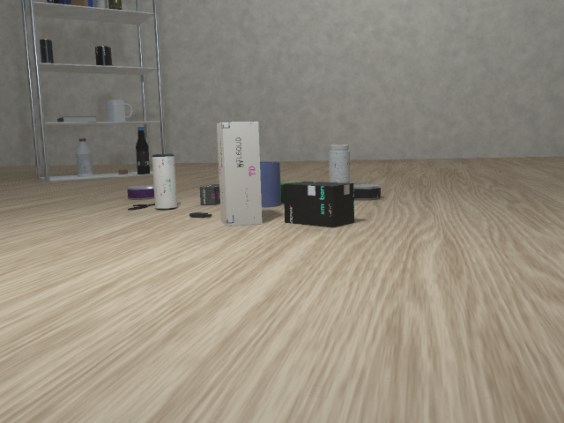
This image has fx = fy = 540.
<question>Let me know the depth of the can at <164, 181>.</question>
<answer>Approximately 1.31 metres</answer>
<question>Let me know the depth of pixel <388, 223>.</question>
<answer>Approximately 1.03 metres</answer>
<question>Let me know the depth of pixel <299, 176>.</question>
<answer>Approximately 2.30 metres</answer>
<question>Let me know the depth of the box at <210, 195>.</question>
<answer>Approximately 1.39 metres</answer>
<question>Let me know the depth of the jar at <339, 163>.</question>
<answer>Approximately 1.64 metres</answer>
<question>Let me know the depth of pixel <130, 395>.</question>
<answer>Approximately 0.36 metres</answer>
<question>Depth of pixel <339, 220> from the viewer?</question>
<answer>Approximately 1.01 metres</answer>
